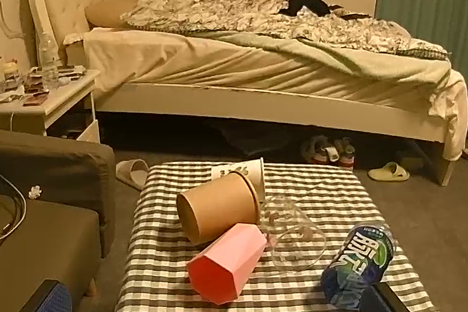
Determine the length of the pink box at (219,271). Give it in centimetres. 10.5 cm
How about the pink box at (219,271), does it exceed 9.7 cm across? No
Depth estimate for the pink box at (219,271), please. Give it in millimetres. 367 mm
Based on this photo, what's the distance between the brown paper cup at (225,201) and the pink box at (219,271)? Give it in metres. 0.105 m
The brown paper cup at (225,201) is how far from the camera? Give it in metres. 0.444 m
